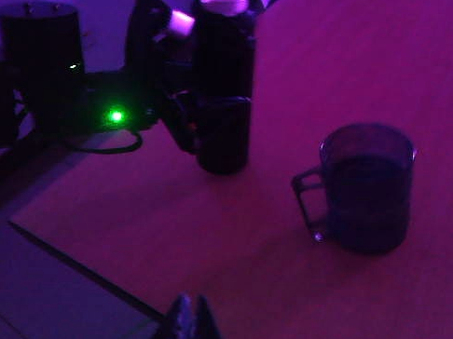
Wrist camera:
- the cup distance from fingertips: 292 millimetres
